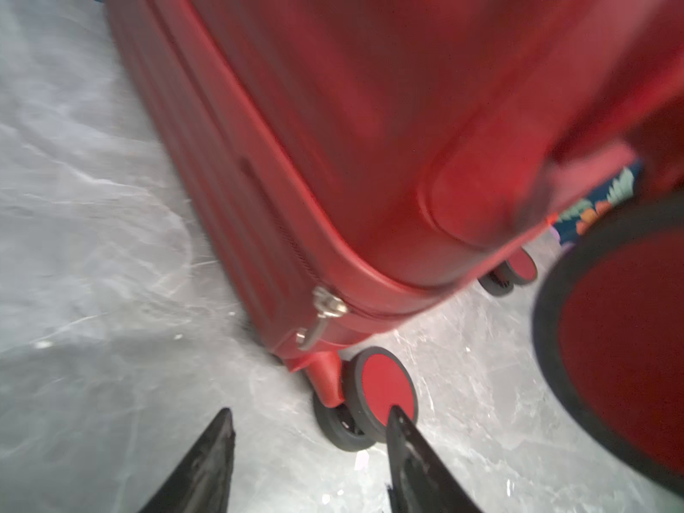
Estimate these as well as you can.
- Between the surface at <254, 181> and the surface at <567, 400>, how far is it in m? Just the number.
= 0.13
- Give me the range from the camera to the surface at <254, 181>. Answer in m. Just the number.
= 0.13
- how far away is the surface at <517, 379> from the camera in this shot
Answer in m. Just the number.
= 0.35
- At what distance from the camera does the surface at <491, 315> appear in m? Just the number.
= 0.39
